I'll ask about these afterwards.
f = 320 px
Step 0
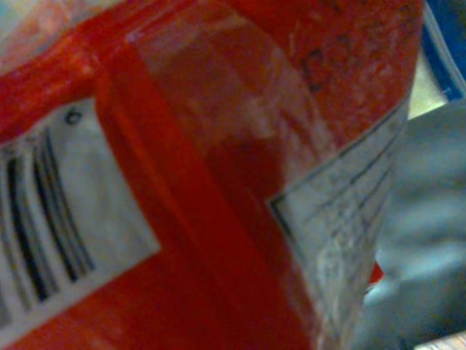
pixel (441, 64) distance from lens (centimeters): 9
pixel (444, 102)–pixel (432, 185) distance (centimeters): 4
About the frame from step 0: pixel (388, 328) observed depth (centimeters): 15
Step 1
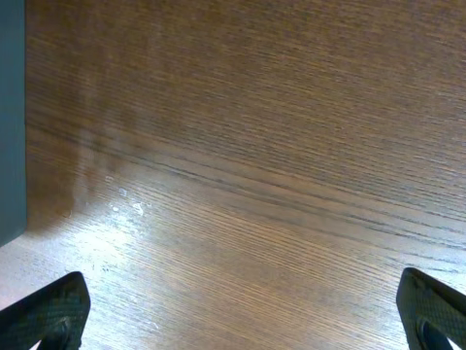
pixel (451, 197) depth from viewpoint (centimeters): 15
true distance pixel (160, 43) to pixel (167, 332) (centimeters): 21
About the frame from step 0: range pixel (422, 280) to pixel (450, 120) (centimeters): 8
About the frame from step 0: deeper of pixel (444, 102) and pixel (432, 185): pixel (432, 185)
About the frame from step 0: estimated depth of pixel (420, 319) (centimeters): 14
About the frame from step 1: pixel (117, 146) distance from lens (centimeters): 20
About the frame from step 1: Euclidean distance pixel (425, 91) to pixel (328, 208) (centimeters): 8
